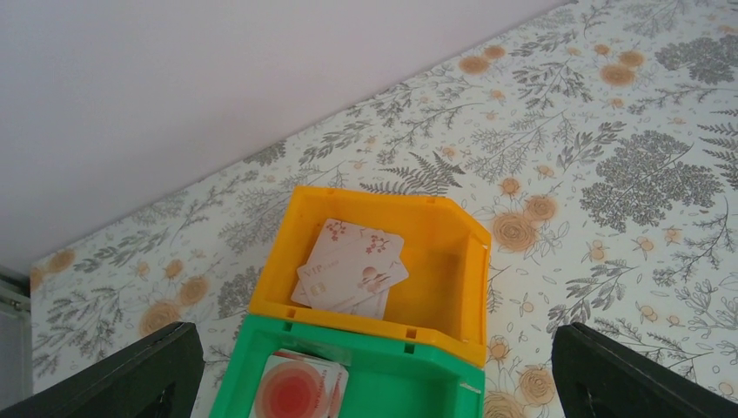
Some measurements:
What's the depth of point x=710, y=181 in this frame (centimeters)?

~38.2cm

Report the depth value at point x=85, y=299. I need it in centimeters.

~39.2cm

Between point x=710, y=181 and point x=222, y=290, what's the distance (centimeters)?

~51.2cm

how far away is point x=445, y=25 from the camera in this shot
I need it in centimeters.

~49.4cm

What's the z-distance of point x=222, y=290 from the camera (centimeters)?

~38.1cm

